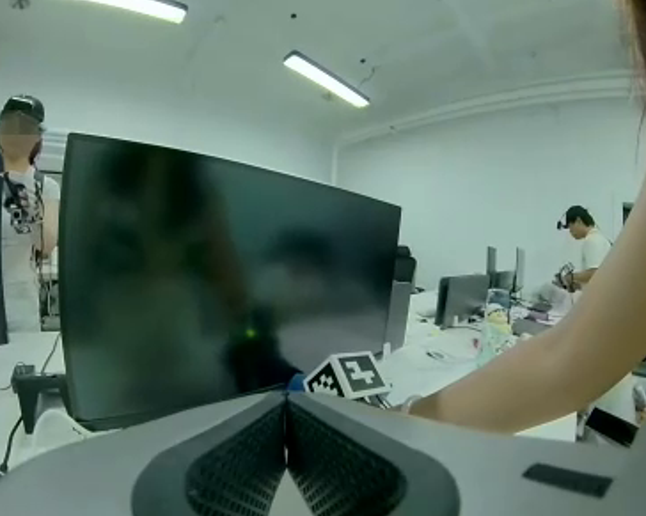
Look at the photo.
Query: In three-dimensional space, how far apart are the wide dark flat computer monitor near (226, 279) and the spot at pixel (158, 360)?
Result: 13.8 centimeters.
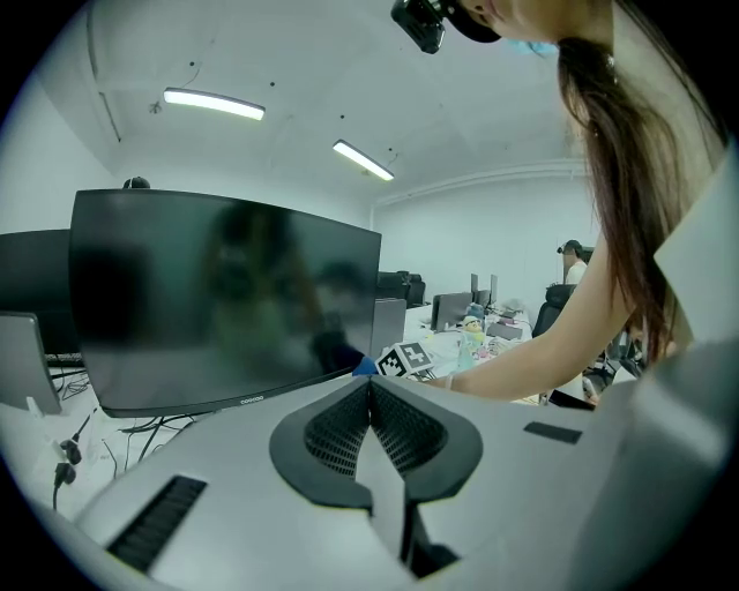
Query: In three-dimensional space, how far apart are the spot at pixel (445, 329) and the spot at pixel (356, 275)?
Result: 94.0 centimeters.
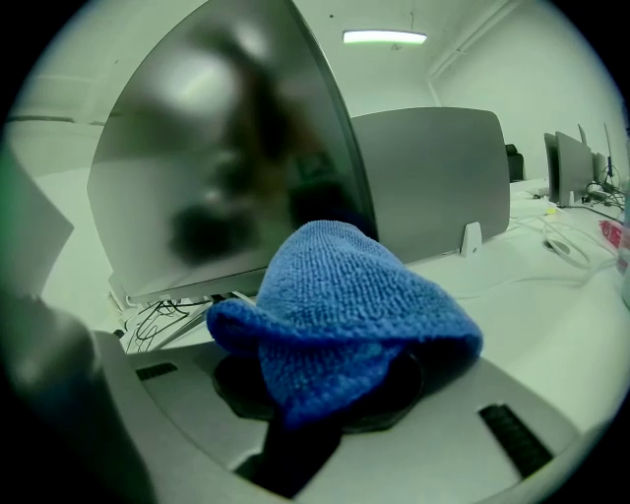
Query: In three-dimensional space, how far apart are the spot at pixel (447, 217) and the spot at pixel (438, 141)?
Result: 12.5 centimeters.
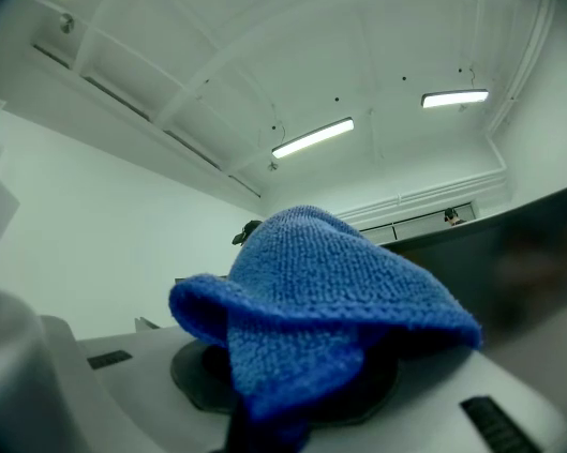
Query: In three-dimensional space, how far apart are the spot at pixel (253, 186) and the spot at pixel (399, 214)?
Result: 315.9 centimeters.
